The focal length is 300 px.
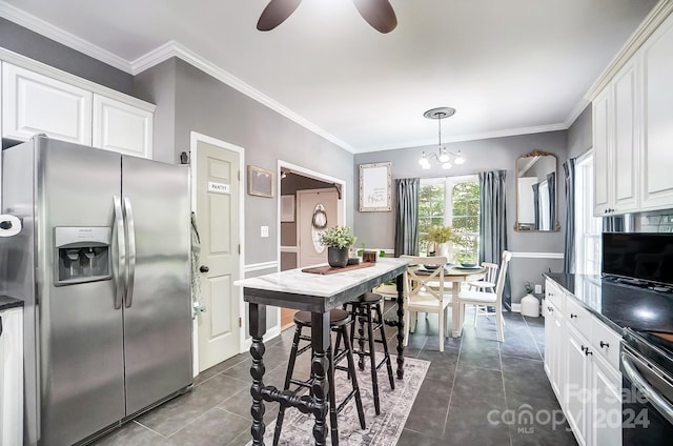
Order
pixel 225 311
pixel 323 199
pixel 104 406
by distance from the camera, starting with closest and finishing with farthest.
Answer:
pixel 104 406
pixel 225 311
pixel 323 199

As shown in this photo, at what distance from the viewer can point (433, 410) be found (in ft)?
7.19

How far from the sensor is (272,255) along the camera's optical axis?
12.3 feet

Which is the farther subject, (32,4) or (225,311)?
(225,311)

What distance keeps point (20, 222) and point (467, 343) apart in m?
3.96

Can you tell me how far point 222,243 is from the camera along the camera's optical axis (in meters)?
3.02

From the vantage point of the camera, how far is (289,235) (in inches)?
264

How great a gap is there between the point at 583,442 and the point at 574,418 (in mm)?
169

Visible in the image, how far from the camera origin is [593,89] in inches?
99.8

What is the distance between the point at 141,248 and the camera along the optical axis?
6.86 ft

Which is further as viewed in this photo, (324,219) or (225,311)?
(324,219)

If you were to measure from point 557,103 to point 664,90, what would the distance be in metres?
2.43

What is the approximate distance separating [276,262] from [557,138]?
4.50m

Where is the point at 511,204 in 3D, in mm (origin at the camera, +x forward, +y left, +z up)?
(4836, -2788, 293)

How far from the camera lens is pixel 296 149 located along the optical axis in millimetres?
4203

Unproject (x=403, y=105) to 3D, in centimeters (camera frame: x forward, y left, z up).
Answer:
(383, -84, 148)

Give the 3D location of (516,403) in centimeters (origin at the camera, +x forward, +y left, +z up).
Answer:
(227, -135, -135)

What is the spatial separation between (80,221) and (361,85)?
276 centimetres

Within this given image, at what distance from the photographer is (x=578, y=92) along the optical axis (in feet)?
11.3

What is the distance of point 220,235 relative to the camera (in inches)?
118

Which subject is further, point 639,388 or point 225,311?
point 225,311

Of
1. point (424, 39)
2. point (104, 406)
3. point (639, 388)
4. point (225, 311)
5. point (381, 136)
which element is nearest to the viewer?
point (639, 388)

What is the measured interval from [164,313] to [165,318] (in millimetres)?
34
